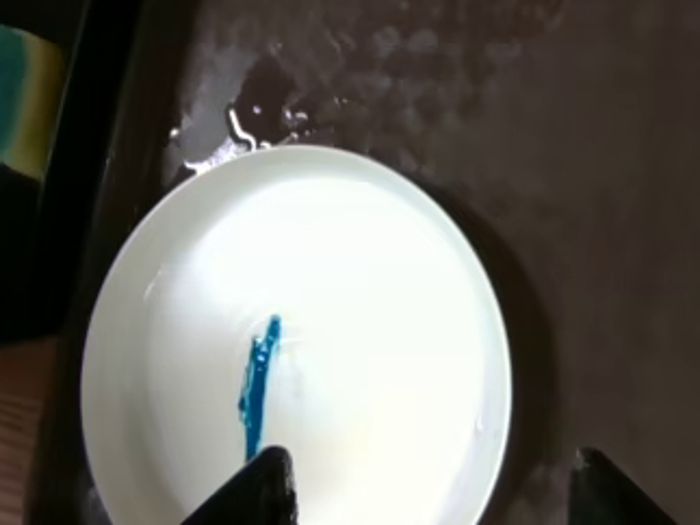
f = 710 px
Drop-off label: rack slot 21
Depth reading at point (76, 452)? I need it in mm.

341

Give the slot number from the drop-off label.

Slot 21

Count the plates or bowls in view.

Just one.

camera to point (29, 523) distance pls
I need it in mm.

337

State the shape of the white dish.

It is round.

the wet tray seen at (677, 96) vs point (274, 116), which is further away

point (274, 116)

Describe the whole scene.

A white dish with a streak of blue on it sits on a dark brown surface that is wet in places. Part of a sponge shows at the upper left, and two dark gripper fingers reach in from the bottom edge.

